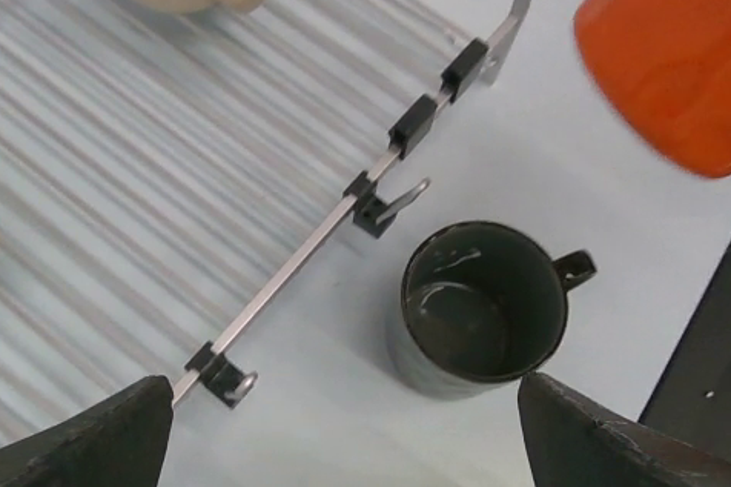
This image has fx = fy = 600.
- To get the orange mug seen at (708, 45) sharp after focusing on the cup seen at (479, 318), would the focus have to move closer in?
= yes
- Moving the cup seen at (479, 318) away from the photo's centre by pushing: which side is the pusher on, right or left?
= left
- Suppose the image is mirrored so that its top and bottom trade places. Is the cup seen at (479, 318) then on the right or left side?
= right
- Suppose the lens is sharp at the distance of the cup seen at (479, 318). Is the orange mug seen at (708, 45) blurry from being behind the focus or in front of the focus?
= in front of the focus
